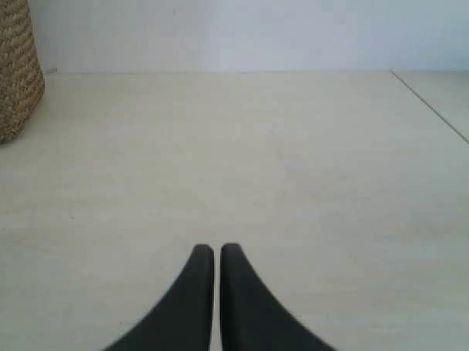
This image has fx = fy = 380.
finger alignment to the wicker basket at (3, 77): 24.4 centimetres left; 1.8 centimetres up
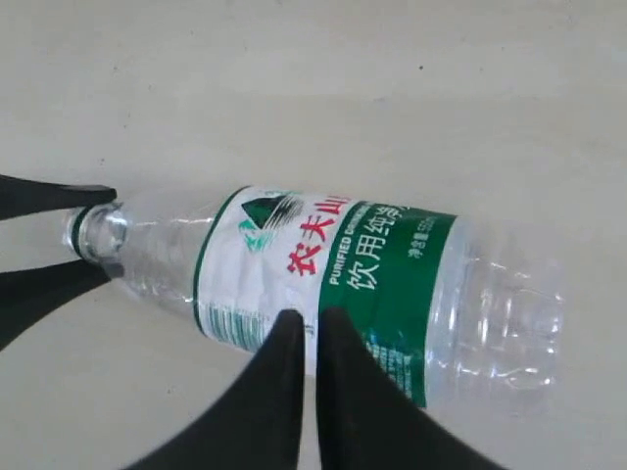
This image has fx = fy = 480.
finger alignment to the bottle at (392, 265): 2.6 centimetres right; 0.4 centimetres up
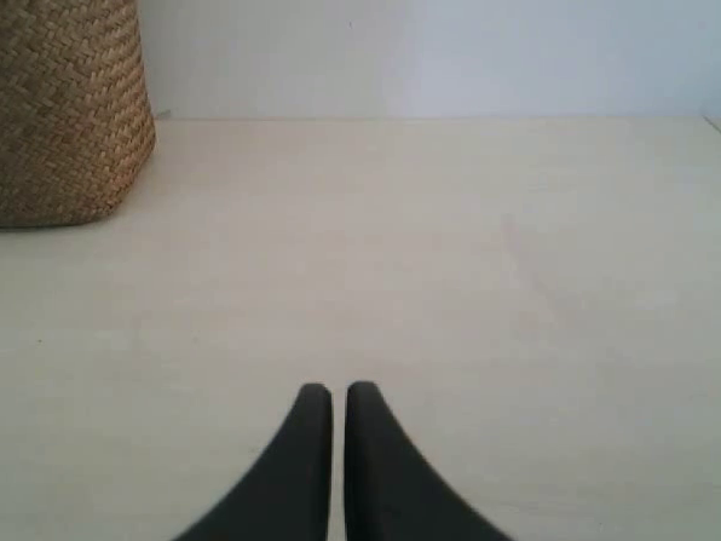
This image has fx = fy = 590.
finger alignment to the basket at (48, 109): 20.6 centimetres left; 2.7 centimetres up
